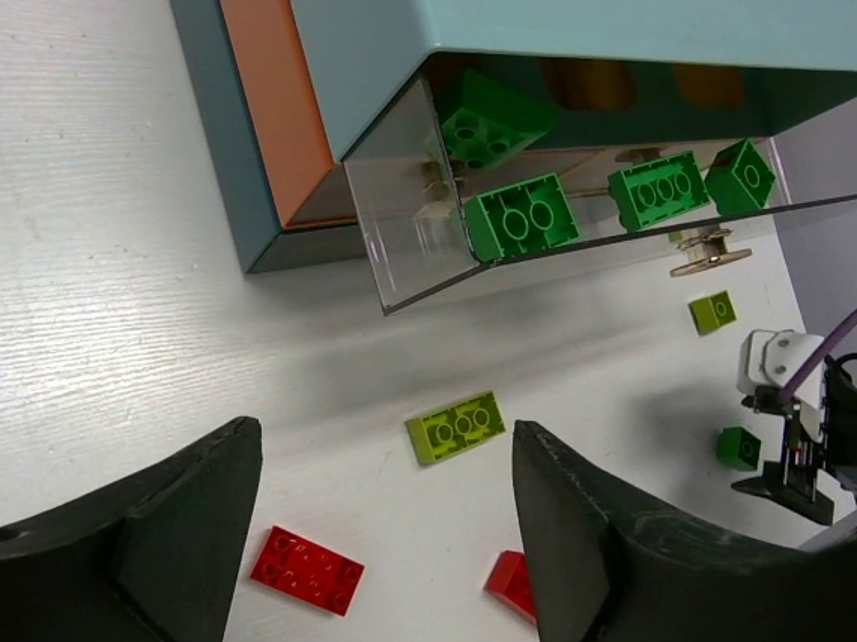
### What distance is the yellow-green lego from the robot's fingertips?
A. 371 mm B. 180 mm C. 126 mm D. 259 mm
D

